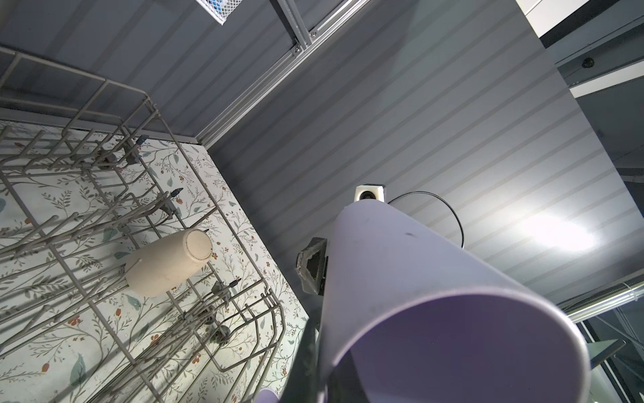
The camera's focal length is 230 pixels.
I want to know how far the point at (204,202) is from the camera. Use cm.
62.1 centimeters.
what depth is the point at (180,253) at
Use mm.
Looks like 319 millimeters.
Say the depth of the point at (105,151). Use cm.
I'd estimate 41.2 centimeters.
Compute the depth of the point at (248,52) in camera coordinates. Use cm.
I'd estimate 58.8 centimeters.
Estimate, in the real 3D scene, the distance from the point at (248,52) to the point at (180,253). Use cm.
Roughly 50.7 centimeters.
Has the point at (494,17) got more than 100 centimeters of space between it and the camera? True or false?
False.
